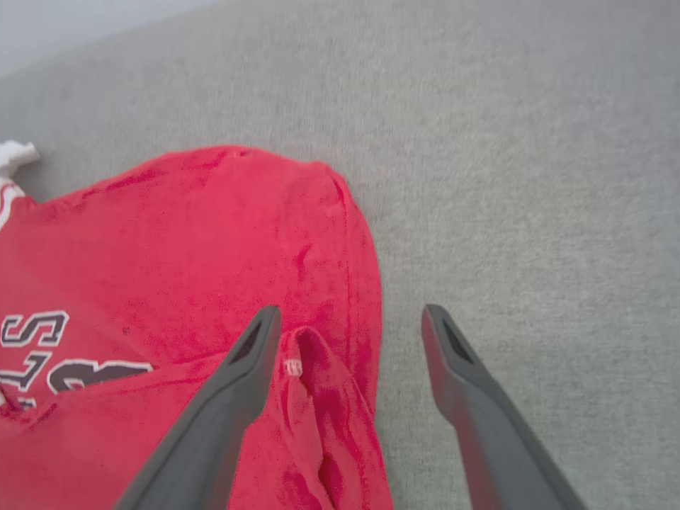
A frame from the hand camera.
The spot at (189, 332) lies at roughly 19.8 centimeters from the camera.
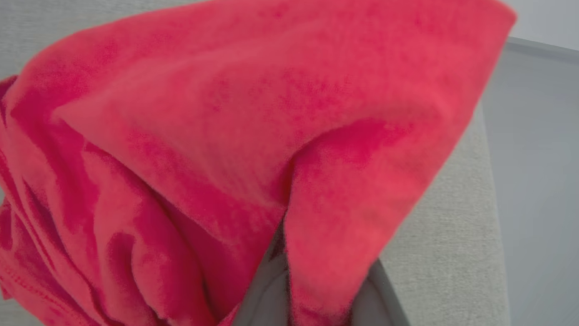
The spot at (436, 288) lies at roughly 20.3 centimeters from the camera.
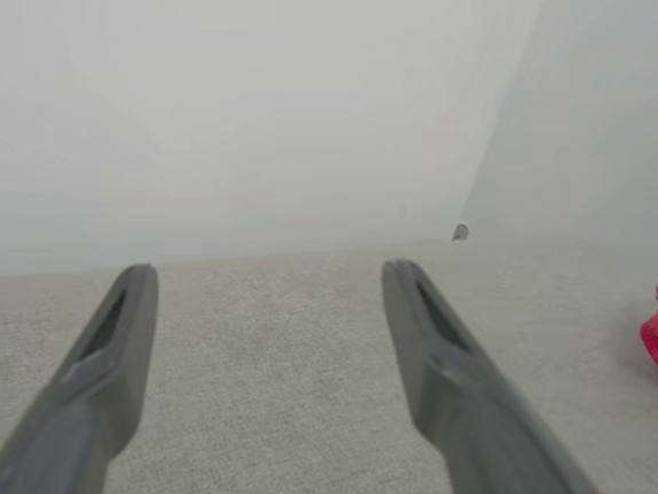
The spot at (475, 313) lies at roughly 41.1 centimeters from the camera.
